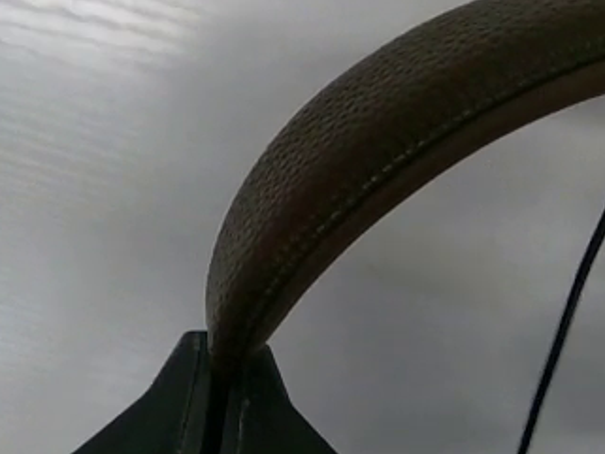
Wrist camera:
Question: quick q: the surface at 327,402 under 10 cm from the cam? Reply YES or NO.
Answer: NO

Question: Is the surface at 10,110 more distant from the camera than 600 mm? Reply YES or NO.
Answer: NO

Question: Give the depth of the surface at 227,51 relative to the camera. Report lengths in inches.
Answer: about 10.1 in

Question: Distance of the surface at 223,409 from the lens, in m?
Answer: about 0.118 m

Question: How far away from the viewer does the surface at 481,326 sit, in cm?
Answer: about 28.9 cm

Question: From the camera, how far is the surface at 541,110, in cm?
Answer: about 10.6 cm

